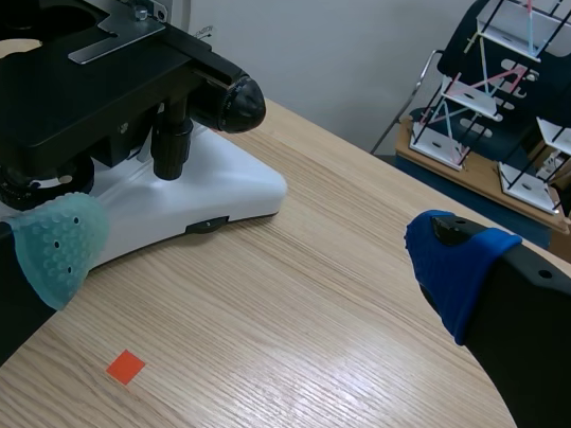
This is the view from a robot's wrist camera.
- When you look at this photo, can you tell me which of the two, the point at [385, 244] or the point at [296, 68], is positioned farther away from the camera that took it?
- the point at [296, 68]
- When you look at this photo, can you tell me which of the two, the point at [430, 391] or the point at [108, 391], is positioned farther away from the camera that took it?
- the point at [430, 391]
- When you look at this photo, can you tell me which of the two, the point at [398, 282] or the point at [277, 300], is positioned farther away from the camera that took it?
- the point at [398, 282]
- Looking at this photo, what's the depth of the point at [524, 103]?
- 123 cm
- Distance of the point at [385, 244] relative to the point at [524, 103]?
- 104 cm
